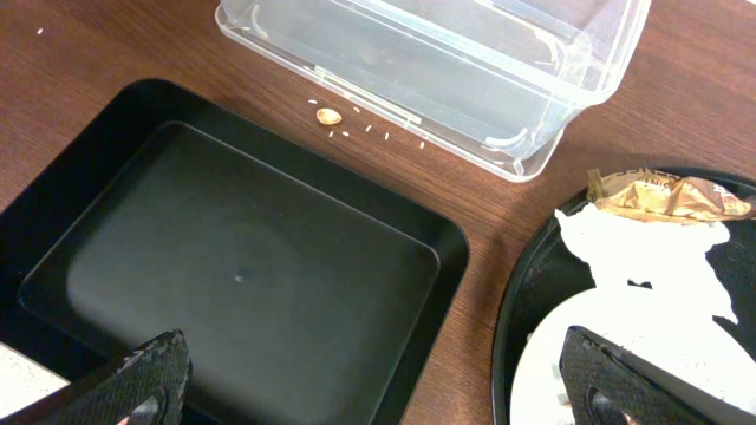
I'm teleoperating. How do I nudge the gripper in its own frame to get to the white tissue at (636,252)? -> right by 183 millimetres, down by 72 millimetres and forward by 161 millimetres
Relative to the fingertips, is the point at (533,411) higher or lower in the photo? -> lower
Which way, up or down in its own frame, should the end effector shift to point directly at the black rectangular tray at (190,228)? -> down
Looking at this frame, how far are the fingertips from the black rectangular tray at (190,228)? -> 231 millimetres
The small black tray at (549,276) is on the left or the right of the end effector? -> right
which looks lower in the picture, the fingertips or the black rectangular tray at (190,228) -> the fingertips
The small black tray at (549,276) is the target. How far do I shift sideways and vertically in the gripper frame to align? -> right by 129 millimetres and down by 98 millimetres
